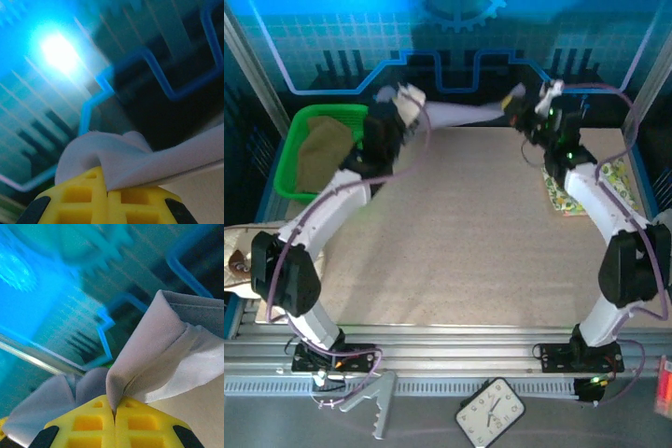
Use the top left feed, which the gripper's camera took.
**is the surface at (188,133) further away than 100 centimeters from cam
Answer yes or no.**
no

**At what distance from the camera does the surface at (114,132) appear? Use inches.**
17.2 inches or so.

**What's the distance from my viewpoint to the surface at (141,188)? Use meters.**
Estimated at 0.071 meters.

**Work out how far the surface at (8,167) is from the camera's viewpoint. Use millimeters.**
The depth is 452 millimeters.

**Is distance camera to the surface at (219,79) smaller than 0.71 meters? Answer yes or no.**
yes

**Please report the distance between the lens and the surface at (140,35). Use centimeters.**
I'd say 32.9 centimeters.

